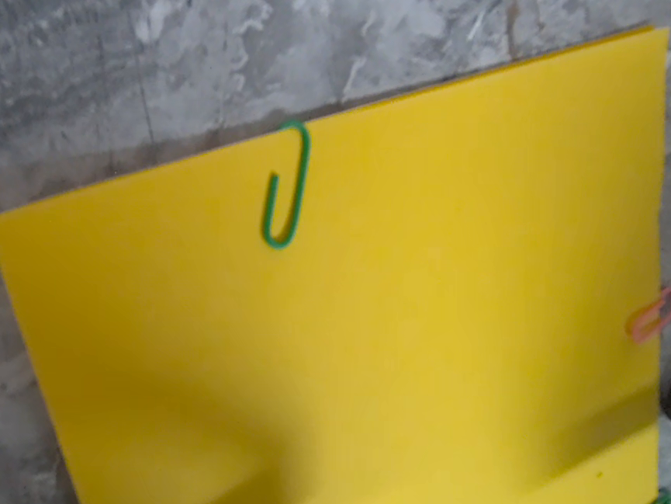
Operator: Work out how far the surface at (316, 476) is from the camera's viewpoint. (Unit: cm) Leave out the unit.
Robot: 11
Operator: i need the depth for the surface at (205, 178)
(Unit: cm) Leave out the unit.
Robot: 9
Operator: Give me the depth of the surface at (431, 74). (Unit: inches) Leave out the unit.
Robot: 4
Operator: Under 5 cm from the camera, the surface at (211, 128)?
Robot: no
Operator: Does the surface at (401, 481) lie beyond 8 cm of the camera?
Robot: yes
